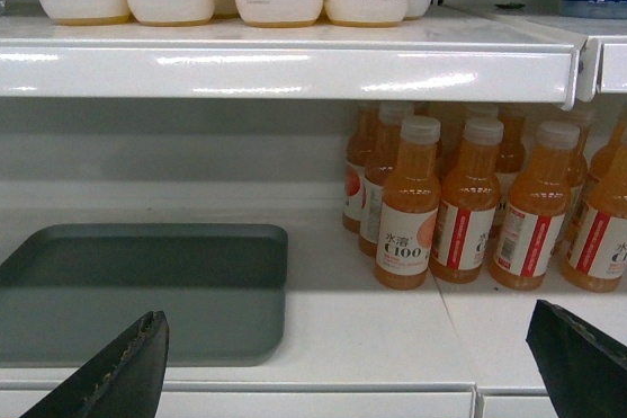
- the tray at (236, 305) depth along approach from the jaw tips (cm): 30.2
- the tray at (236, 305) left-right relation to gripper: left
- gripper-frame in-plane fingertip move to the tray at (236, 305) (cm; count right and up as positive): -8.9, -25.9
